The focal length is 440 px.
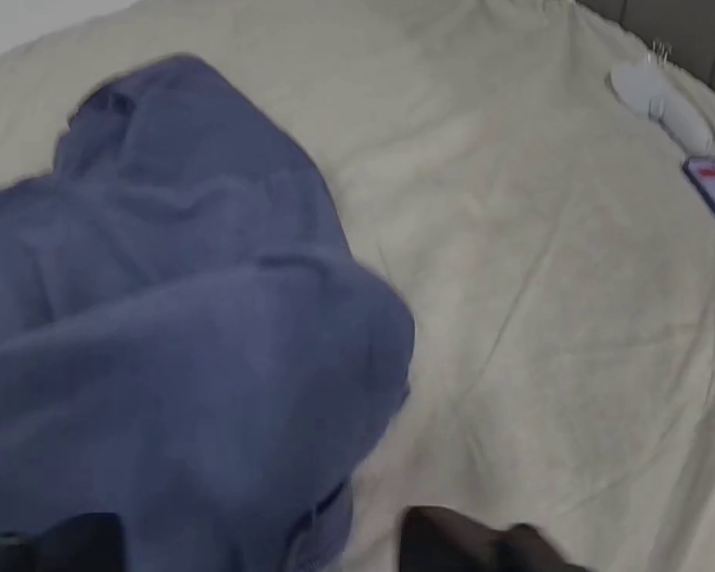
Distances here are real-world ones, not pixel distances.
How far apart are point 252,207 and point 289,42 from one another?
292 millimetres

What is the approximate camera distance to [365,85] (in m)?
0.36

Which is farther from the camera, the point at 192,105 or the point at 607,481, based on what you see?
the point at 192,105

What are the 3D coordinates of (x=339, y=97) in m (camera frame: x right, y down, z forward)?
(-0.010, -0.157, 0.346)

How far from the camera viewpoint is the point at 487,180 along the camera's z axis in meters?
0.28

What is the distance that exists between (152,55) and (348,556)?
0.55 m

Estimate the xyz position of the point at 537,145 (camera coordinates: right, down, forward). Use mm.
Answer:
(140, -106, 312)

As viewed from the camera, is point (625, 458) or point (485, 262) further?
point (485, 262)

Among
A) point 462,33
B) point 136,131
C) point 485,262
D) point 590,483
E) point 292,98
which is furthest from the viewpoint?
point 462,33

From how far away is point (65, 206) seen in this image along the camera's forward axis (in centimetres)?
24.9

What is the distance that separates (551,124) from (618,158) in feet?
0.20

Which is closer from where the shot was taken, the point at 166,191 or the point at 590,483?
the point at 590,483

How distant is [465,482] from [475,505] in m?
0.01

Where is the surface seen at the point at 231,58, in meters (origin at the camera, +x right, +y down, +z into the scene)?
(-0.122, -0.243, 0.412)

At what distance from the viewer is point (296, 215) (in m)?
0.24

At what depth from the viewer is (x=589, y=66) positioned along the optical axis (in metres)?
0.41

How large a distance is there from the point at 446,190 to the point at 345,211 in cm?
6.8

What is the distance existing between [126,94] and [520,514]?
1.267 feet

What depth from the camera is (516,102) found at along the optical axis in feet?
1.14

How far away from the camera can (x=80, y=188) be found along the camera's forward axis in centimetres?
25.7

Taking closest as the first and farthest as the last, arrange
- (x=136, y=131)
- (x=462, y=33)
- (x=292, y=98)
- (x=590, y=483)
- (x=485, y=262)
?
(x=590, y=483)
(x=485, y=262)
(x=136, y=131)
(x=292, y=98)
(x=462, y=33)

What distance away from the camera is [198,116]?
0.29 metres

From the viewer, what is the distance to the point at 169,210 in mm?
241
